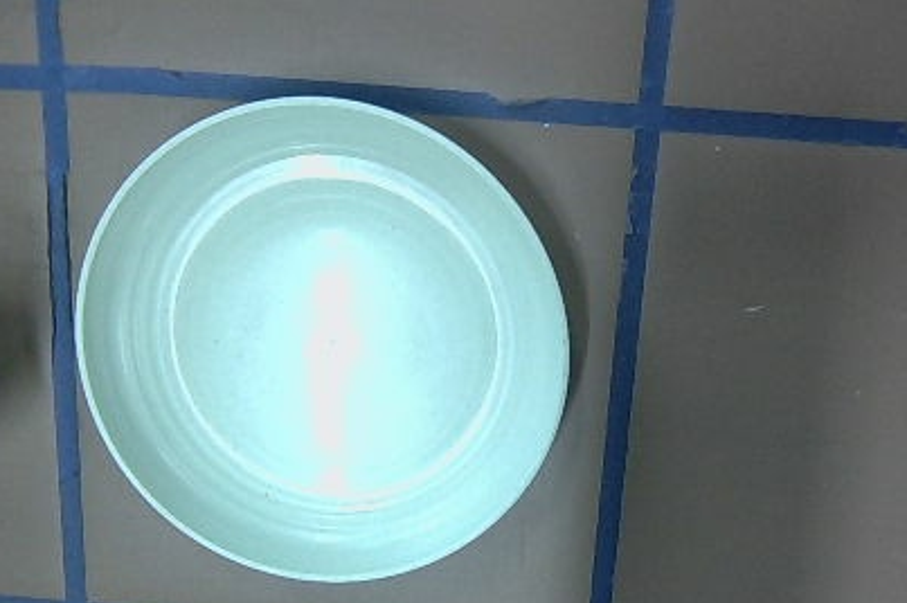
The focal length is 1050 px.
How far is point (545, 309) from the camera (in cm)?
41.3
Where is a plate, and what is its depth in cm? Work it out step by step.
Location: (325, 325)
Edges: (77, 338), (566, 338)
Size in the image = 566 - 77 = 489 px
Physical size ≈ 19.3 cm
Depth = focal length * physical size / size in the image = 1050 * 19.3 / 489 = 41.4 cm
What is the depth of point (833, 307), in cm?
42.8
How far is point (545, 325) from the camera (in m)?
0.415
